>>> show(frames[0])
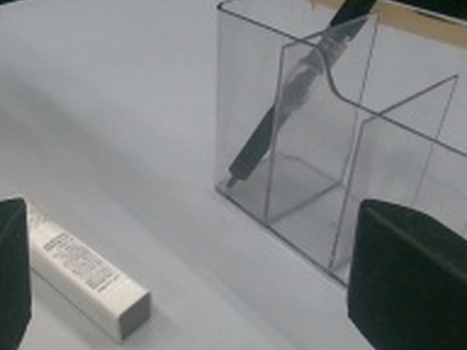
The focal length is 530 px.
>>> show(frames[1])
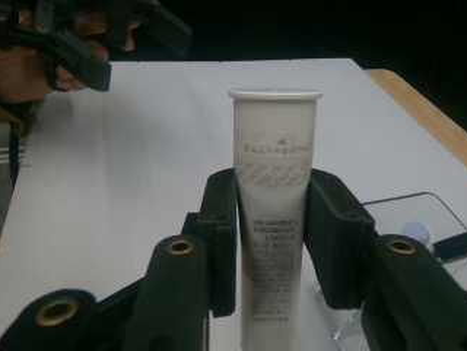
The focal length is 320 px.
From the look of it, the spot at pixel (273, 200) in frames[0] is 0.26 metres from the camera.
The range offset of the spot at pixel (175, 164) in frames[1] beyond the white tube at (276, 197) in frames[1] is 0.26 metres.
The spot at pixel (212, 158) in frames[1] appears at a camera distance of 0.35 metres.
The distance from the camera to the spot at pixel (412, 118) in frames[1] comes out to 0.49 metres.
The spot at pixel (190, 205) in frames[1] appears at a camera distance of 0.30 metres.
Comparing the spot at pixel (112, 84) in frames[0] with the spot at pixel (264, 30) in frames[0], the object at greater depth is the spot at pixel (112, 84) in frames[0].
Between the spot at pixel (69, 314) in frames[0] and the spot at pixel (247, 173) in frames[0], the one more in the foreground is the spot at pixel (69, 314) in frames[0].
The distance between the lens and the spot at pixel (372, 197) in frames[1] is 0.34 metres.
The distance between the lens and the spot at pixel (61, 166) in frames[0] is 0.31 metres.
